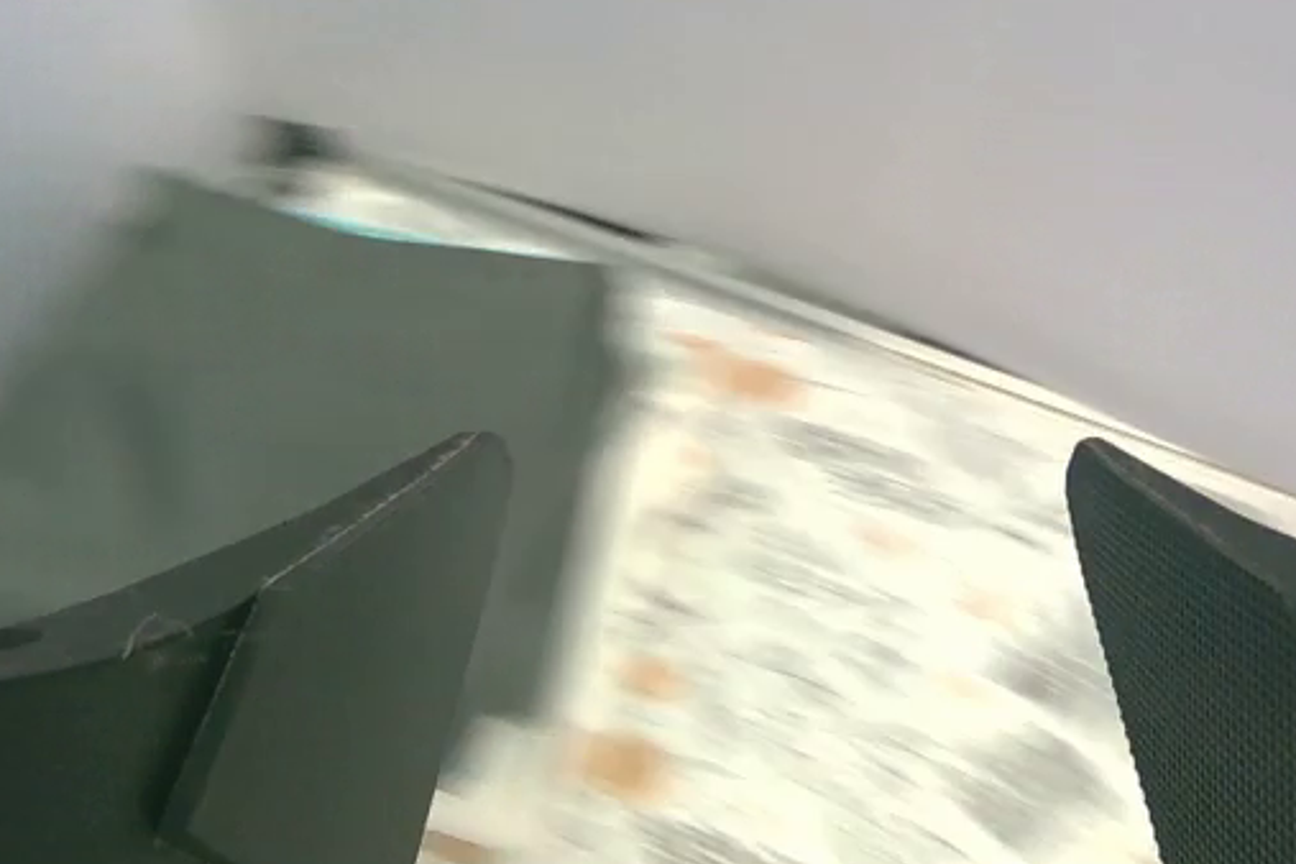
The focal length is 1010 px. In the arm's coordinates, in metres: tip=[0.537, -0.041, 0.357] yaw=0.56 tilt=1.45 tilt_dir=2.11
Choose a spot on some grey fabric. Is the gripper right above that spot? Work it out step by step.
Grey fabric: at (249, 356)
Where the gripper would land: (649, 798)
Offset right in the picture ~ -0.185 m
Offset up in the picture ~ 0.154 m
Picture right, in the arm's axes = (cos(yaw), sin(yaw)) = (cos(0.56), sin(0.56)) = (0.847, 0.531)
Picture up, in the arm's axes = (-sin(yaw), cos(yaw)) = (-0.531, 0.847)
Move = offset right * picture right + offset up * picture up = -0.185 * (0.847, 0.531) + 0.154 * (-0.531, 0.847) = (-0.238, 0.032) m
Target = tip + move = (0.537, -0.041) + (-0.238, 0.032) = (0.299, -0.009) m
Distance to move = sqrt((-0.238)**2 + 0.032**2) = 0.240 m
Lined up (within 0.02 m)? 0.240 >= 0.02, so no
